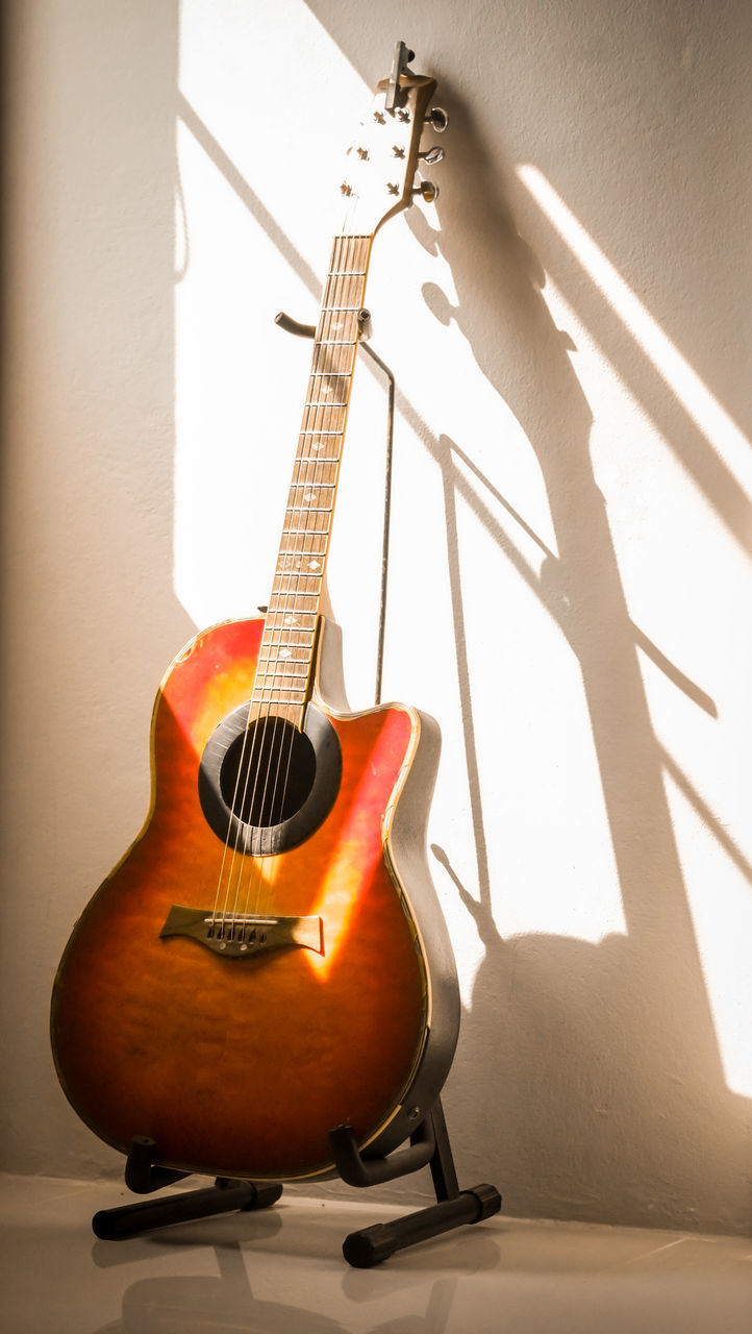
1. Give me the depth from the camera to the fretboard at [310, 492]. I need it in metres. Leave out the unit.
1.626
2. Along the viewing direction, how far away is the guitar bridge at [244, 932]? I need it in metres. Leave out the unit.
1.496
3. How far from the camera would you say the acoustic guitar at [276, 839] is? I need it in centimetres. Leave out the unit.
152.5
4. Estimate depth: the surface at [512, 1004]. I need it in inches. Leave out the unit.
66.4
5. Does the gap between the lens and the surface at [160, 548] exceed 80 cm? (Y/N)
Y
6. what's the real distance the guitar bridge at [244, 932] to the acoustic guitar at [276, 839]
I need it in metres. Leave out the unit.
0.087
